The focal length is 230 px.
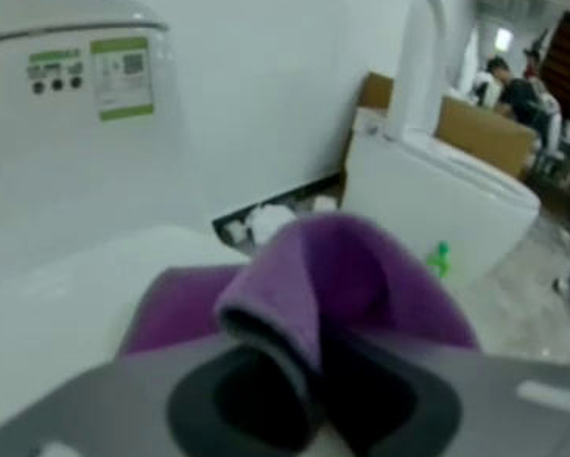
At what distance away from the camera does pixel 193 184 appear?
0.248 meters

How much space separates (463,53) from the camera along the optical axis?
246.2cm

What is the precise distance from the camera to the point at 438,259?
2.046 ft

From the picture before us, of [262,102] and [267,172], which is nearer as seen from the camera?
[262,102]

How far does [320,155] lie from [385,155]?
39.3cm

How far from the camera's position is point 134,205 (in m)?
0.216

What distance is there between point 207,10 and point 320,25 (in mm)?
408

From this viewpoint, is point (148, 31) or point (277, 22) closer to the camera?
point (148, 31)

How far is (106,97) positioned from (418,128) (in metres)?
0.956

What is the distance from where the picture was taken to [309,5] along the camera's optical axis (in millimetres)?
522

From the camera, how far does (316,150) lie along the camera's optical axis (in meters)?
0.975

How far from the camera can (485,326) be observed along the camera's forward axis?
2.139 feet

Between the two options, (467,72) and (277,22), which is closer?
(277,22)

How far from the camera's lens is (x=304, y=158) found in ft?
3.094

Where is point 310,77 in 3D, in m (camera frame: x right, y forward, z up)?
(0.083, 0.707, 0.522)

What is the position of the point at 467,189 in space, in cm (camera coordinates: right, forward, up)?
(50.2, 52.9, 9.8)

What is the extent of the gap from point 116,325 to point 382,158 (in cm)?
75.8
